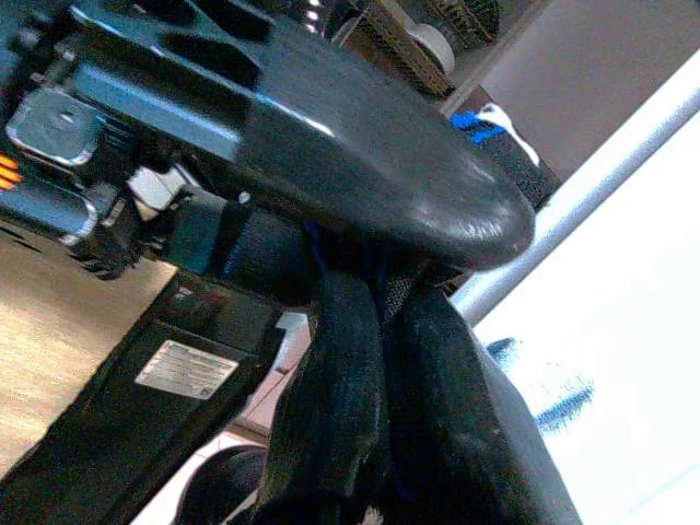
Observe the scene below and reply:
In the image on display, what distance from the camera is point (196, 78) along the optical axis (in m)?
0.061

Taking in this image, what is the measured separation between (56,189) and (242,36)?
4.2 centimetres

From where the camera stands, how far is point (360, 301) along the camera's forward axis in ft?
0.225

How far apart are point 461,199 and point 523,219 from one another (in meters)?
0.011

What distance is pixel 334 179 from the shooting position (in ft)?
0.200

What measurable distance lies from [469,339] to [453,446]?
0.62 inches

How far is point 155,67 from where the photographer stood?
65 millimetres

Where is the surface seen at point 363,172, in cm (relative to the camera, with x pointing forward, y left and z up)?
(6.0, -0.2, 1.1)

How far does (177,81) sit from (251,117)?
0.013 metres

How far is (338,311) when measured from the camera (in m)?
0.066

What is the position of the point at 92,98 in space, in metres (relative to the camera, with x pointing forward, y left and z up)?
(0.065, 0.038, 0.023)

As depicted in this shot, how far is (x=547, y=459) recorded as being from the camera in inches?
2.24

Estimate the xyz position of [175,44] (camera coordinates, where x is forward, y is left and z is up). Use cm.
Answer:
(6.3, 2.5, 3.0)

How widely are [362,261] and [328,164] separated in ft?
0.071

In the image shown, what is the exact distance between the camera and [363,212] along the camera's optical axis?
0.062 metres

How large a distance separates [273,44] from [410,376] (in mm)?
51

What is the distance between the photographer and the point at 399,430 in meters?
0.062

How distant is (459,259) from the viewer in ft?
0.217
